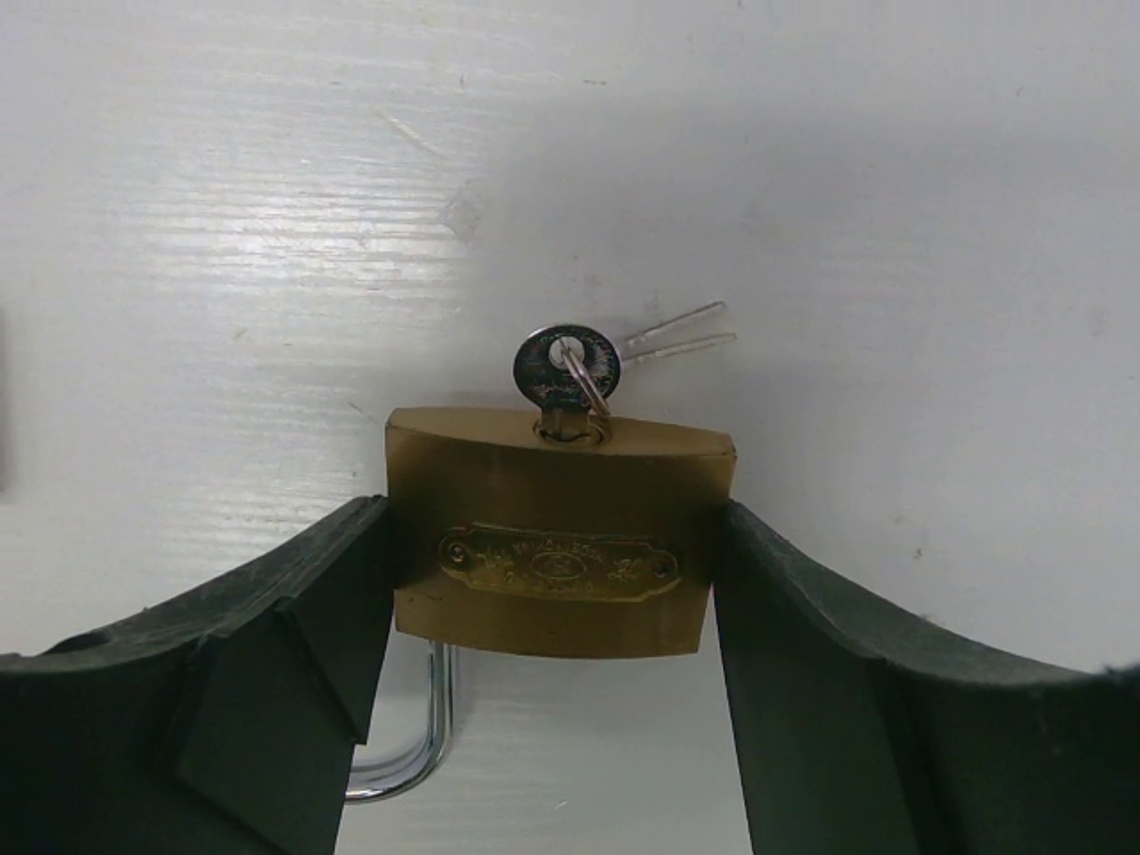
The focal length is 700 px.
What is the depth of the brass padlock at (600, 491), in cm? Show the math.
Real span ≈ 6.6 cm
Endpoints: (389, 491), (727, 491)
Apparent span = 727 − 389 = 338 px
Depth = focal length × real span ÷ apparent span = 700 × 6.6 ÷ 338 = 13.7 cm
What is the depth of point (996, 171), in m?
0.16
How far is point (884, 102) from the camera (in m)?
0.15
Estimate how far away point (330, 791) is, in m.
0.10
